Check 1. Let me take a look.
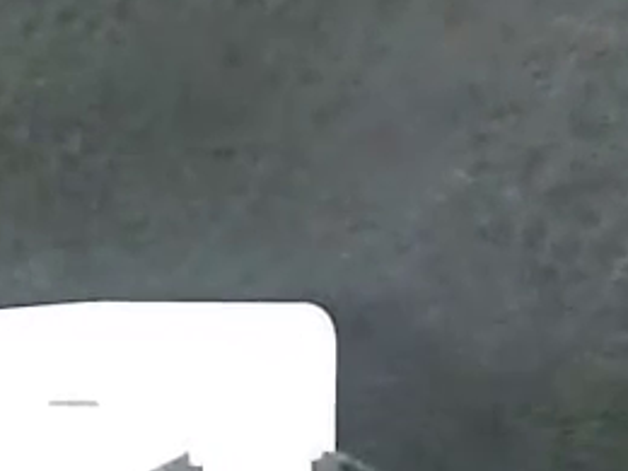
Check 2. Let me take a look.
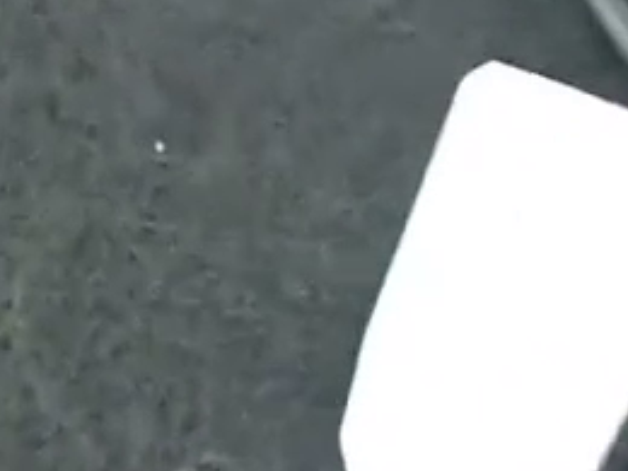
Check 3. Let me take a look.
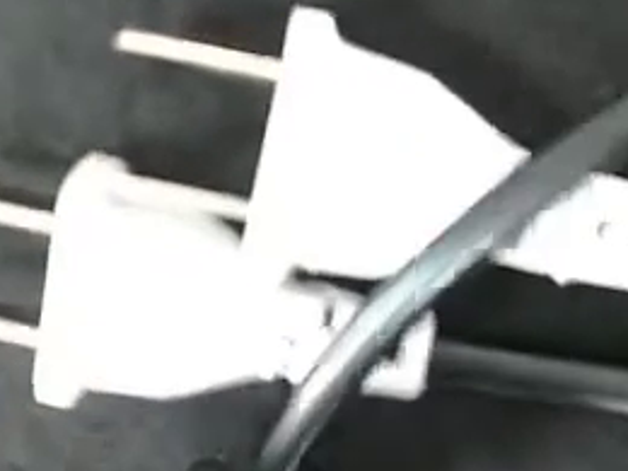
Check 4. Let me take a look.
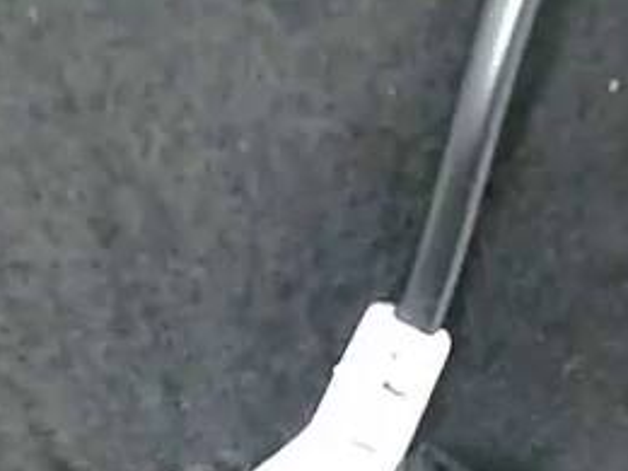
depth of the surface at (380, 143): 10.6 cm
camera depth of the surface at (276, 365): 11.7 cm
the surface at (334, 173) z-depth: 10.8 cm
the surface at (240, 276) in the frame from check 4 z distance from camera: 11.3 cm
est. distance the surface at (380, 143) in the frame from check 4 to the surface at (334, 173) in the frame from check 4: 0.5 cm
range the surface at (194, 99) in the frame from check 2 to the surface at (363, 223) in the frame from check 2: 2.3 cm
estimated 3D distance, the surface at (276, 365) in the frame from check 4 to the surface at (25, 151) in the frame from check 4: 3.4 cm
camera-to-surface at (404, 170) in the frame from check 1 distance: 14.2 cm
